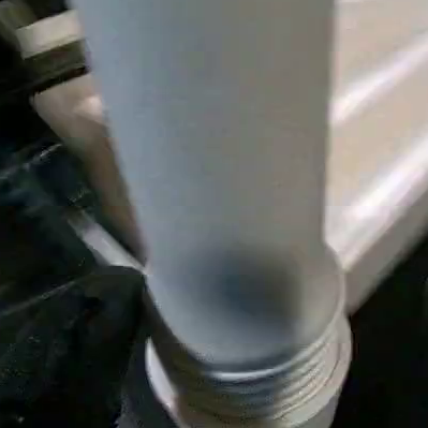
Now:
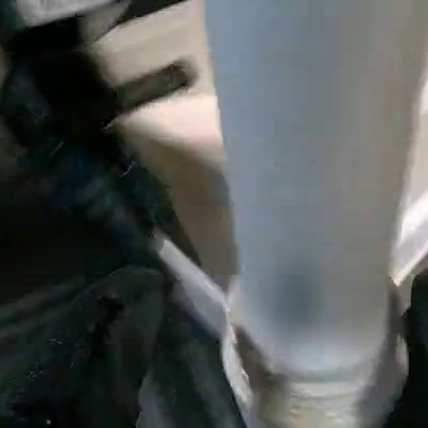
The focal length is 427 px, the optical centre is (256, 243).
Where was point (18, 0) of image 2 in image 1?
out of view
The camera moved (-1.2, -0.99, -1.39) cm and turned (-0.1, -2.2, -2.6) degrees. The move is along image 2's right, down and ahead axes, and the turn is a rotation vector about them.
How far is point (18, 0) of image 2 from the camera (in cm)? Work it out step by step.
In image 1: out of view, so can't triangulate
Estimated depth ≈ 16.9 cm
